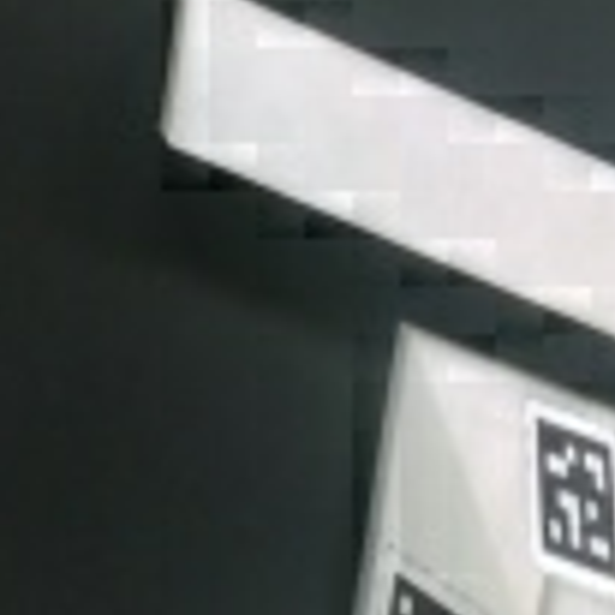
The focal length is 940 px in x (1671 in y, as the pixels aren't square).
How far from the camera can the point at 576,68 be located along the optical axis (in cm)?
25.0

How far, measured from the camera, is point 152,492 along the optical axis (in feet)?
0.779

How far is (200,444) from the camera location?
9.41 inches

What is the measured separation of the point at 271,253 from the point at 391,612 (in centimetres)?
5.8

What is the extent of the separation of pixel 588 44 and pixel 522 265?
5.1cm

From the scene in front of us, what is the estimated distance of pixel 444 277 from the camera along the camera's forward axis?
0.249 m

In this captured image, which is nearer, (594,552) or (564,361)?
(594,552)

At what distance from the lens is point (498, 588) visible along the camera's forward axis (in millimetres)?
226

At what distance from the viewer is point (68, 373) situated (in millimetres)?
231

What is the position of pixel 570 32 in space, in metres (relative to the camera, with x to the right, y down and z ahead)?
(0.067, -0.040, 0.250)

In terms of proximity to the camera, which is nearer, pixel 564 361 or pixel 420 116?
pixel 420 116

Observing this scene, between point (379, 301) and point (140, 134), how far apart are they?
0.216ft

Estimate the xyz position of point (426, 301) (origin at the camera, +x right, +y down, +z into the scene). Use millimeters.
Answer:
(31, -1, 248)

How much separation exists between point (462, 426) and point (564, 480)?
0.082ft

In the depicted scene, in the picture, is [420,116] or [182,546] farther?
[182,546]

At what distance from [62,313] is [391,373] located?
0.278ft

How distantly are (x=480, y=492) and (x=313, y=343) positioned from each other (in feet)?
0.152

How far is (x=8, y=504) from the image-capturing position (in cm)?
23.0

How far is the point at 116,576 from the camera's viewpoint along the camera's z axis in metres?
0.237

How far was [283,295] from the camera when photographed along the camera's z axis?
0.241 metres

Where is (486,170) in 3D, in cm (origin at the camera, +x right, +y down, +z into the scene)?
(4.0, -1.7, 21.8)
